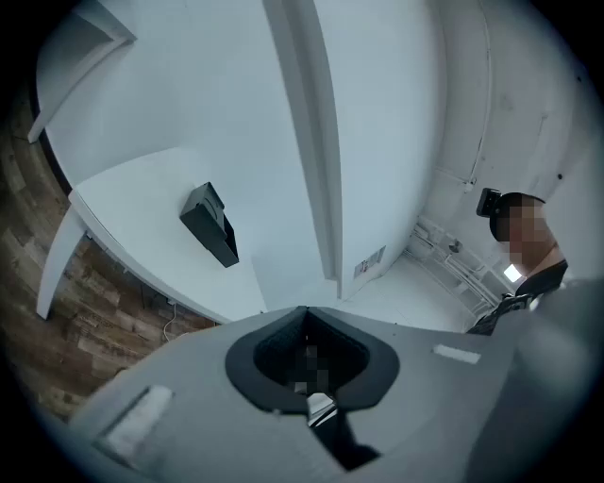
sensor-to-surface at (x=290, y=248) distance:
1065mm
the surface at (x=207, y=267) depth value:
346mm
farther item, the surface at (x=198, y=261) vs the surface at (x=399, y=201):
the surface at (x=399, y=201)
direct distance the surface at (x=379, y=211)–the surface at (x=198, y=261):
1230mm
